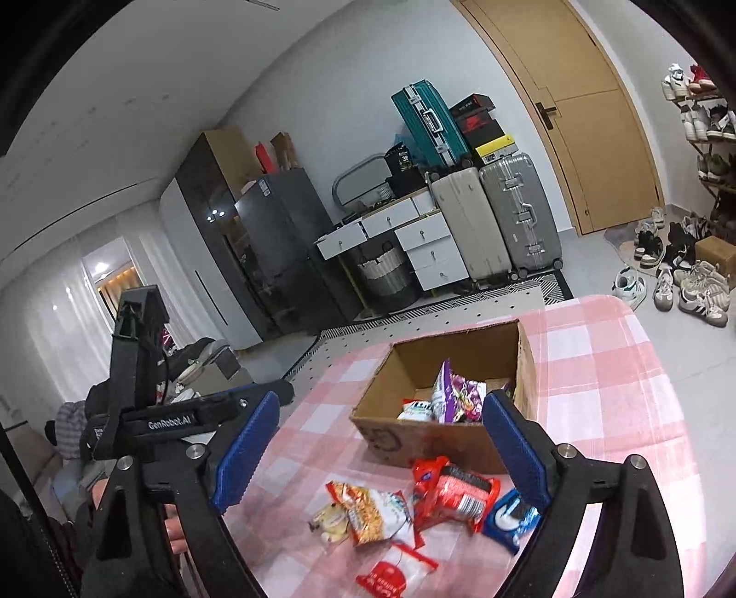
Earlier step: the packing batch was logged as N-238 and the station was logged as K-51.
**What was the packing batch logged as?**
The packing batch was logged as N-238.

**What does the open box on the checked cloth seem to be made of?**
It seems to be made of cardboard.

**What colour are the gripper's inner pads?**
Dark blue.

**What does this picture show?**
A black gripper with blue pads is in front of an open box and colourful snack packets on a checked cloth, with suitcases, drawers, shoes and a door in the room behind.

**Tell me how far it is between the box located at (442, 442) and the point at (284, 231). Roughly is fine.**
230 centimetres

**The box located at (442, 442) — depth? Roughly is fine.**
27 centimetres

